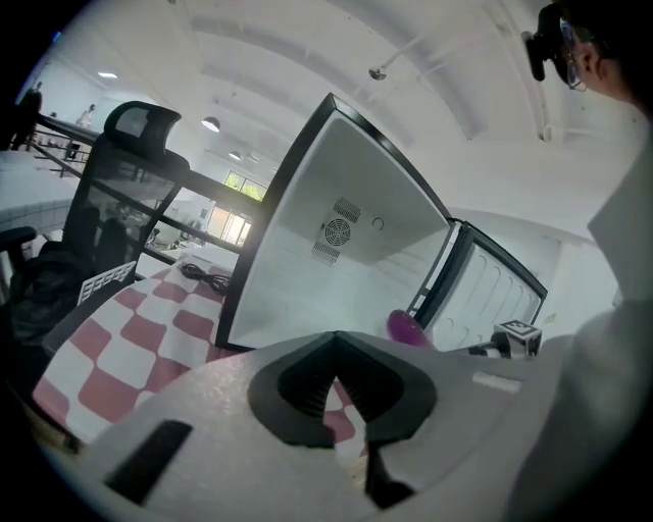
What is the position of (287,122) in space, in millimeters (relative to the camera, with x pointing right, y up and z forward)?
(-1044, 3422, 3018)

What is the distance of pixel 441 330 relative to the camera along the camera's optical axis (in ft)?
1.097

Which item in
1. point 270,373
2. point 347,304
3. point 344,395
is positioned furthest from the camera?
point 347,304

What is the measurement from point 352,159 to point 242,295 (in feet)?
1.073

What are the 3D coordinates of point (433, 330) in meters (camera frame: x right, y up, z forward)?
(0.271, -0.186, 0.336)

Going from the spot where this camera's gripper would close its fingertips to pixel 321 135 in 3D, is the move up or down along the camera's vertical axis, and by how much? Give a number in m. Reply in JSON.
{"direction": "up", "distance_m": 0.237}

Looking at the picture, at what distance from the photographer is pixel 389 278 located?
1.577 feet

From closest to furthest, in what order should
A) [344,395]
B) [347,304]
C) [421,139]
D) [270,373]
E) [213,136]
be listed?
[270,373], [344,395], [347,304], [421,139], [213,136]

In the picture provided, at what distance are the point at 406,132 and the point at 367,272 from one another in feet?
12.467

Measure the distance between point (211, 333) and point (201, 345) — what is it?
1.62 inches

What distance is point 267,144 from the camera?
3.709m

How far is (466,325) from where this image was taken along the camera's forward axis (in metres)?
0.320

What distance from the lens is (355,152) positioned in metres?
0.255

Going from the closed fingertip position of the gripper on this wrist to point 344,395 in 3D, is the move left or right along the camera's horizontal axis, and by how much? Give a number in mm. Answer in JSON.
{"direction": "right", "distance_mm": 28}

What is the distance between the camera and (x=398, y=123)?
242.0cm

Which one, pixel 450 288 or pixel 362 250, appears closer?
pixel 450 288

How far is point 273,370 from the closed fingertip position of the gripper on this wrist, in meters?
0.060

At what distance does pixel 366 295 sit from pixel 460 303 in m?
0.302

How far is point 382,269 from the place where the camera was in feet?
1.711

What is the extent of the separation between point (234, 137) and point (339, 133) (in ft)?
18.394

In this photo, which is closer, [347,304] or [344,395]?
[344,395]

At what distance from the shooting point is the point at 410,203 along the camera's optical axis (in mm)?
347

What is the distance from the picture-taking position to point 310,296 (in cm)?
51.7

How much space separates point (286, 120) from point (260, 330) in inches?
179.29

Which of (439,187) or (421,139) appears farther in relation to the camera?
(421,139)

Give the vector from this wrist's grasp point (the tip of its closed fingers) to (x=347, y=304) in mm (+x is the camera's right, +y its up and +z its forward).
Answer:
(63, -119, 470)

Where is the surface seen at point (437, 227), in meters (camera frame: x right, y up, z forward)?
(0.299, 0.089, 0.371)
